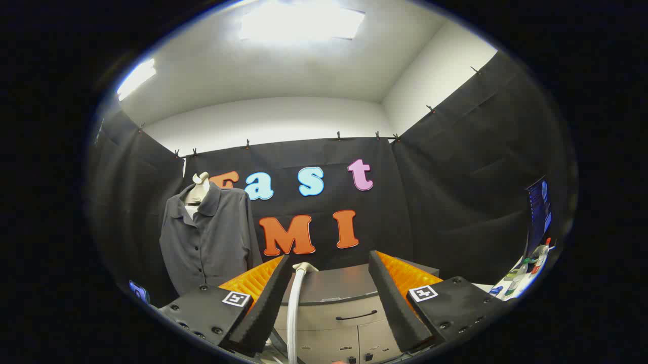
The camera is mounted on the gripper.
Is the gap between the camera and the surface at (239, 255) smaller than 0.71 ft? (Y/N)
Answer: N
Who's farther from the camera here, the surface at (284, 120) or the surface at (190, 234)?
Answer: The surface at (284, 120)
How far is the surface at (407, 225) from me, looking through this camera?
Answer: ~4.3 ft
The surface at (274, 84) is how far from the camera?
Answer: ~6.2 ft
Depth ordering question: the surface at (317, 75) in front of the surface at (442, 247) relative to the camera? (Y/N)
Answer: N
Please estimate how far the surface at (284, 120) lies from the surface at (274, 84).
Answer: ~2.4 ft
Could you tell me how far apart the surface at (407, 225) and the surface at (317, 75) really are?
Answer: ~7.8 ft
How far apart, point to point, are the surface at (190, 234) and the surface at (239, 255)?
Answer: ~0.7 ft
